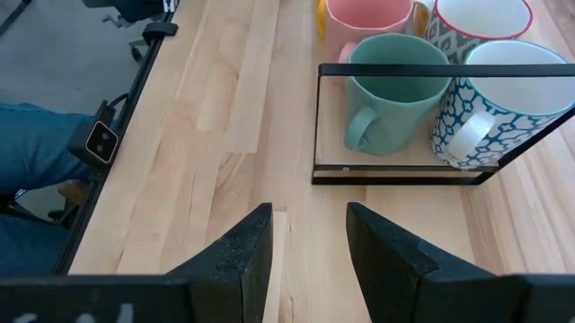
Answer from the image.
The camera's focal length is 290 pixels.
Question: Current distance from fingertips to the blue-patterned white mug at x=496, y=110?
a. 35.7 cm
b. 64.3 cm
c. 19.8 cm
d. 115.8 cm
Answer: c

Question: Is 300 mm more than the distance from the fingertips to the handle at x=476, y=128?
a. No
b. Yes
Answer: b

